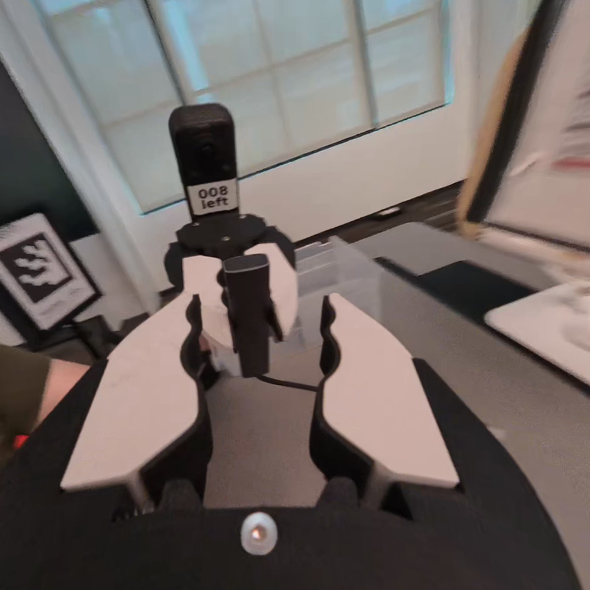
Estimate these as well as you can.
Relative to the camera, is the white tray at <560, 344> farther off than the hub at <248, 316>?
yes
Point <470, 68> vs point <123, 243>, which is nearer the lens?
point <123, 243>
Between point <563, 372> and point <91, 42>, what's closest to the camera?
point <563, 372>
